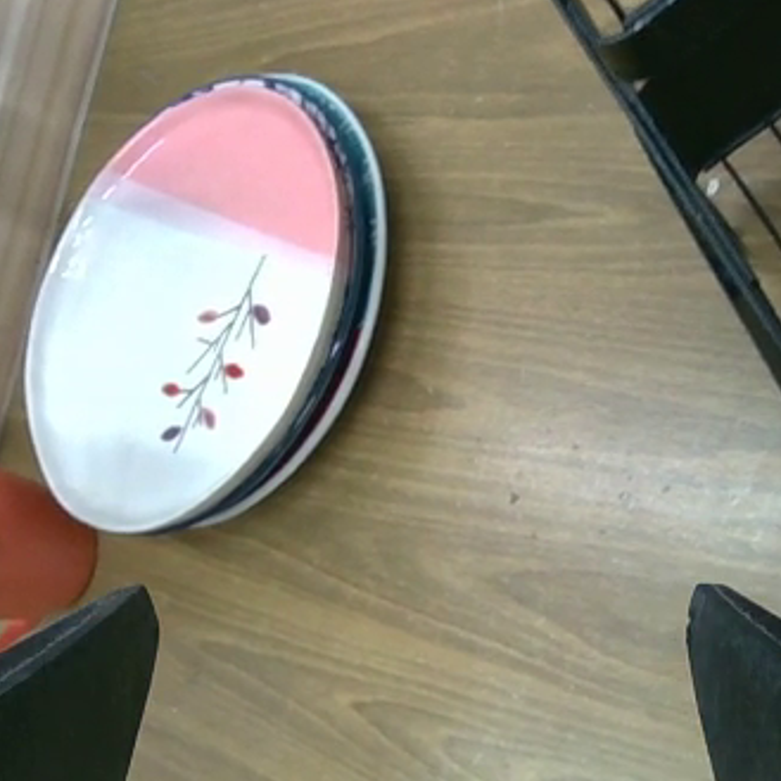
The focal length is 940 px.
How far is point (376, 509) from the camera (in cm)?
39.2
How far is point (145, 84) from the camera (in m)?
0.54
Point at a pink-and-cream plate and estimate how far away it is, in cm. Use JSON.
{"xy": [188, 316], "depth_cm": 41.6}
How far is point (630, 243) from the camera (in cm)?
34.2
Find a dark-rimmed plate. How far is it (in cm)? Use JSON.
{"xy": [366, 269], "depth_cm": 37.0}
